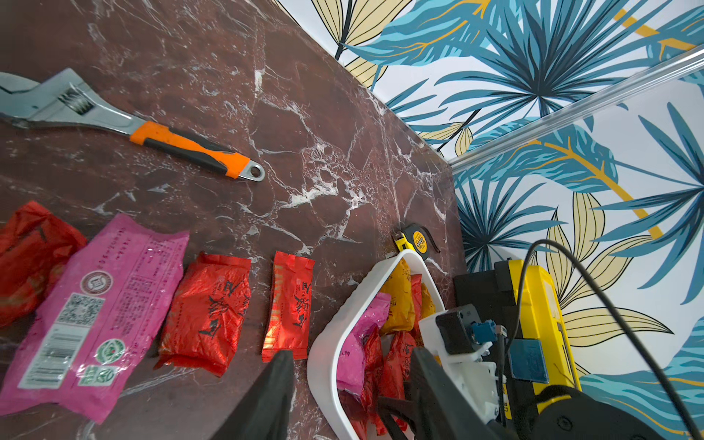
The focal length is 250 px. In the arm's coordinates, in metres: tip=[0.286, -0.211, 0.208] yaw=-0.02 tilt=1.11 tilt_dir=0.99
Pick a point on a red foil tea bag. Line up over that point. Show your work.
Red foil tea bag: at (289, 318)
Where the gripper would land: (205, 343)
Error right in the image: about 0.090 m
Error up in the image: about 0.020 m
Image right, in the arm's axes = (cos(yaw), sin(yaw)) = (cos(-0.02), sin(-0.02)) = (1.000, -0.020)
Image up, in the arm's axes = (-sin(yaw), cos(yaw)) = (0.020, 1.000)
Move = error right * image right + error up * image up = 0.090 * (1.000, -0.020) + 0.020 * (0.020, 1.000) = (0.090, 0.018) m
Goal = tip + move = (0.286, -0.211) + (0.090, 0.018) = (0.376, -0.193) m
Length of the move = sqrt(0.090^2 + 0.018^2) = 0.092 m
Lined up before moving (within 0.02 m)? 0.092 >= 0.02, so no
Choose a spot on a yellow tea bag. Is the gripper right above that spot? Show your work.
Yellow tea bag: at (397, 286)
Where the gripper would land: (205, 343)
Error right in the image: about 0.226 m
Error up in the image: about 0.061 m
Image right, in the arm's axes = (cos(yaw), sin(yaw)) = (cos(-0.02), sin(-0.02)) = (1.000, -0.020)
Image up, in the arm's axes = (-sin(yaw), cos(yaw)) = (0.020, 1.000)
Move = error right * image right + error up * image up = 0.226 * (1.000, -0.020) + 0.061 * (0.020, 1.000) = (0.227, 0.056) m
Goal = tip + move = (0.286, -0.211) + (0.227, 0.056) = (0.513, -0.155) m
Length of the move = sqrt(0.227^2 + 0.056^2) = 0.234 m
Lined up (within 0.02 m)? 0.234 >= 0.02, so no
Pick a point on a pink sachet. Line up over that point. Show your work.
Pink sachet: at (101, 314)
Where the gripper would land: (205, 343)
Error right in the image: about -0.064 m
Error up in the image: about 0.019 m
Image right, in the arm's axes = (cos(yaw), sin(yaw)) = (cos(-0.02), sin(-0.02)) = (1.000, -0.020)
Image up, in the arm's axes = (-sin(yaw), cos(yaw)) = (0.020, 1.000)
Move = error right * image right + error up * image up = -0.064 * (1.000, -0.020) + 0.019 * (0.020, 1.000) = (-0.064, 0.020) m
Goal = tip + move = (0.286, -0.211) + (-0.064, 0.020) = (0.222, -0.191) m
Length of the move = sqrt((-0.064)^2 + 0.020^2) = 0.067 m
Lined up before moving (within 0.02 m)? 0.067 >= 0.02, so no
